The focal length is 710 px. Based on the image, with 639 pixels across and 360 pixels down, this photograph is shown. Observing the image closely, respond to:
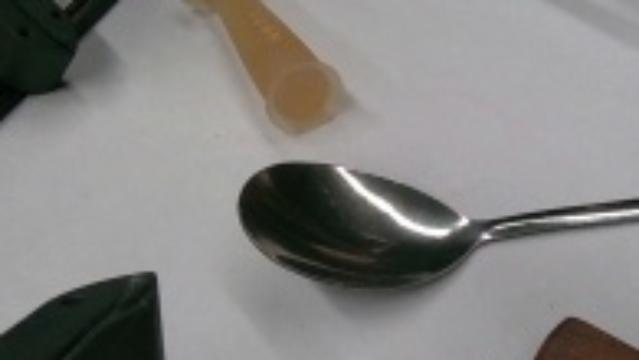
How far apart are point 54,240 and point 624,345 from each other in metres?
0.137

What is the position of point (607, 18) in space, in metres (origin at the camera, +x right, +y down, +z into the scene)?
(0.084, -0.047, 0.202)

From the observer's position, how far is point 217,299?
0.534 ft

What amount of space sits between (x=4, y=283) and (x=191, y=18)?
0.347 ft

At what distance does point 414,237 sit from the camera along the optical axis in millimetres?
152

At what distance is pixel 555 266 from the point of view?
148 mm

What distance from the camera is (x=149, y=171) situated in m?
0.197

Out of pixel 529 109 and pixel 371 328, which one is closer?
pixel 371 328

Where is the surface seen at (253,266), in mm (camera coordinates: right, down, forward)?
(-14, 20, 167)

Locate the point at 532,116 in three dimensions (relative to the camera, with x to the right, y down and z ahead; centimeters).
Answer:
(5.5, -1.7, 18.1)

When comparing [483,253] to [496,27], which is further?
[496,27]

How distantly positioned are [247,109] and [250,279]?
0.196 ft

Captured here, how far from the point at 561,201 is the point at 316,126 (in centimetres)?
6.9

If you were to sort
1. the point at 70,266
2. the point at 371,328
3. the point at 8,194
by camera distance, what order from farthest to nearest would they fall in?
1. the point at 8,194
2. the point at 70,266
3. the point at 371,328

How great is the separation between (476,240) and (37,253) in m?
0.107

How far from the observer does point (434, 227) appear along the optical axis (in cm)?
15.5

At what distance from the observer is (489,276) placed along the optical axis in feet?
0.492

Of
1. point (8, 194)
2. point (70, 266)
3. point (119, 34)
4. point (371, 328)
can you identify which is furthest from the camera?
point (119, 34)

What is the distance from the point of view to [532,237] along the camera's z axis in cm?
15.5

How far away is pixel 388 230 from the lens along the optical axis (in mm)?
151

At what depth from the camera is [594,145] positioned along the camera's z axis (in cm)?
16.9

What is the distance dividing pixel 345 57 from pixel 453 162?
55 millimetres
